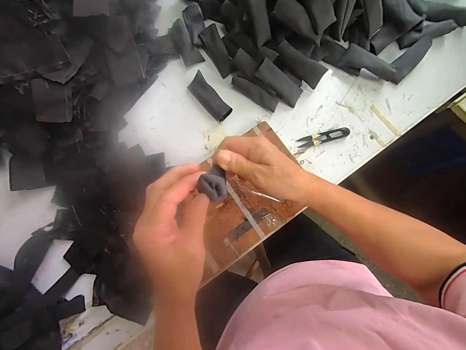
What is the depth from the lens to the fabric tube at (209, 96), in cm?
44.6
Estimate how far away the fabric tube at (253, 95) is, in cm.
44.6
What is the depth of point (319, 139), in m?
0.432
